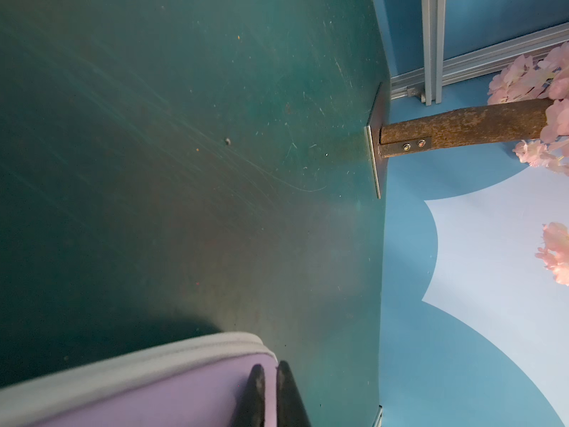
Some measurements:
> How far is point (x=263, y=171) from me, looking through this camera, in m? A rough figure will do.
Roughly 0.13 m from the viewpoint.
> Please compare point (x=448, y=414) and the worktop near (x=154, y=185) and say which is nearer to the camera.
Closer: the worktop near (x=154, y=185)
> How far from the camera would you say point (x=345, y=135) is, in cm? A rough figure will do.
I'd say 26 cm.
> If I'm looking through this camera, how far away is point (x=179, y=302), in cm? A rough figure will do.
The camera is 9 cm from point (x=179, y=302).
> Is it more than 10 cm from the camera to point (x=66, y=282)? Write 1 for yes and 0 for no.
0
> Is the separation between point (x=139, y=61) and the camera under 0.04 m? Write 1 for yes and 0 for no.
0
